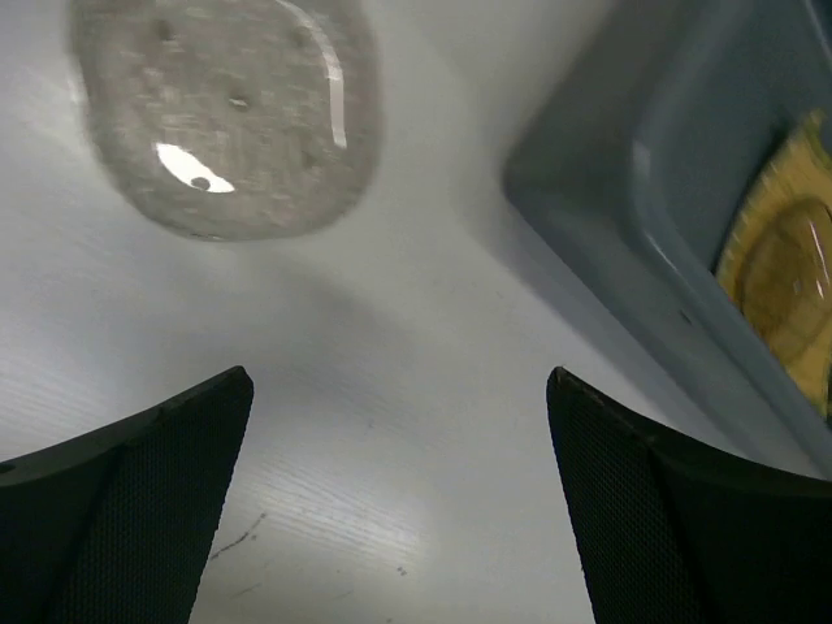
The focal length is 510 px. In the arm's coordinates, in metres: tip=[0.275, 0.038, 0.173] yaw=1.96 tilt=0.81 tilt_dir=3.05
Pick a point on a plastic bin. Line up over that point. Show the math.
Plastic bin: pixel (633, 169)
Where the gripper would land: (281, 297)
Gap right in the picture ≈ 0.110 m
Gap up in the picture ≈ 0.064 m
Picture right, in the arm's axes = (cos(yaw), sin(yaw)) = (cos(1.96), sin(1.96)) = (-0.379, 0.925)
Picture up, in the arm's axes = (-sin(yaw), cos(yaw)) = (-0.925, -0.379)
Move = gap right × picture right + gap up × picture up = 0.110 × (-0.379, 0.925) + 0.064 × (-0.925, -0.379) = (-0.101, 0.077) m
New position = tip + move = (0.275, 0.038) + (-0.101, 0.077) = (0.174, 0.115) m
Length of the move = √((-0.101)² + 0.077²) = 0.127 m
Already lined up (within 0.02 m)? 0.127 ≥ 0.02, so no
